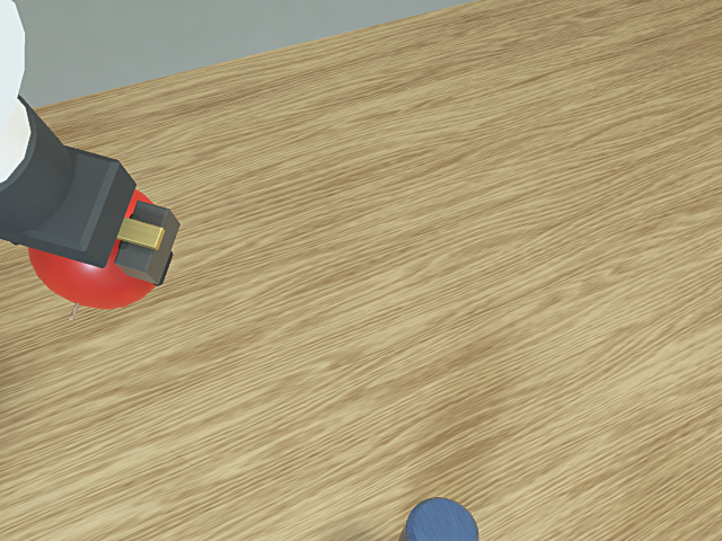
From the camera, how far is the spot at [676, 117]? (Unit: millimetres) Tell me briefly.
Roughly 1264 mm from the viewpoint.
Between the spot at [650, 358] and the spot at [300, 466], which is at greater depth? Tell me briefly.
The spot at [650, 358], I'd say.
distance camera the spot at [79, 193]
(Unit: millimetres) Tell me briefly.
Somewhere near 418 mm.
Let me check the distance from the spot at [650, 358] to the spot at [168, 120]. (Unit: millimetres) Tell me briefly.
598 mm
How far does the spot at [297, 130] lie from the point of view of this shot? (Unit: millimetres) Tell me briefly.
Looks like 1126 mm.
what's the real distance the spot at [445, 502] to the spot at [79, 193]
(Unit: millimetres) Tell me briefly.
About 387 mm.
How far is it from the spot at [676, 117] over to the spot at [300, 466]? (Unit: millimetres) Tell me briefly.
The distance is about 737 mm.
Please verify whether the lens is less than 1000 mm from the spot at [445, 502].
yes
